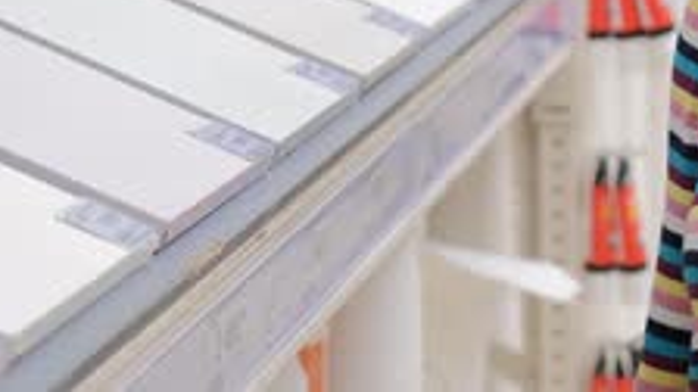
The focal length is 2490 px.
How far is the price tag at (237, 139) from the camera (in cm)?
221.9
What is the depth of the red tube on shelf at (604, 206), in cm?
396.3
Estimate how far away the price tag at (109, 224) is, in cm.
189.6
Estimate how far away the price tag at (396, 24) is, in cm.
289.3
